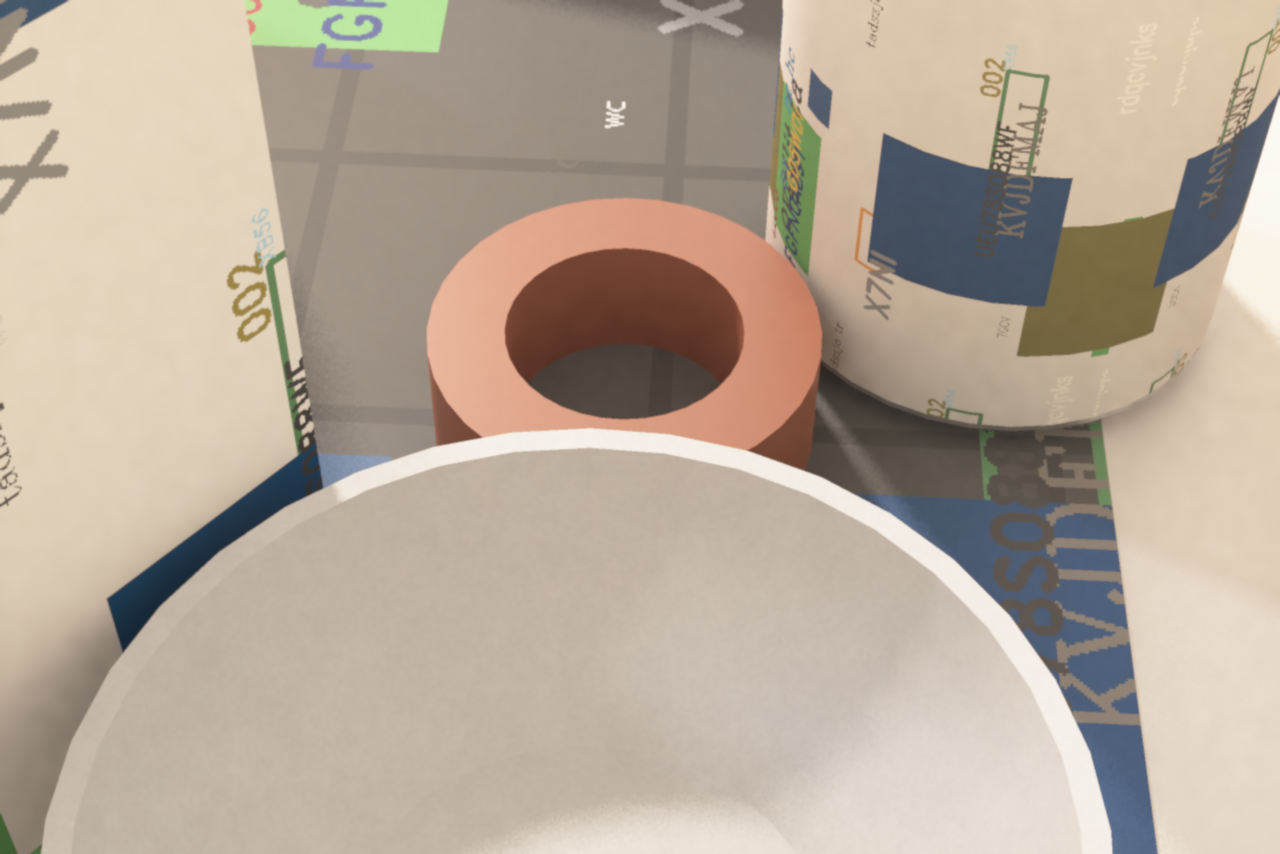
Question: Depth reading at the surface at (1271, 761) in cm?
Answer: 25.4

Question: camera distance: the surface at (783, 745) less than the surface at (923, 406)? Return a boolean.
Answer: True

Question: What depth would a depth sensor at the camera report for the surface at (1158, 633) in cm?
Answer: 26.7

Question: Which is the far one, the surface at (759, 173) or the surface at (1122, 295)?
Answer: surface at (759, 173)

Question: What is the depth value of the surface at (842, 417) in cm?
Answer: 29.1

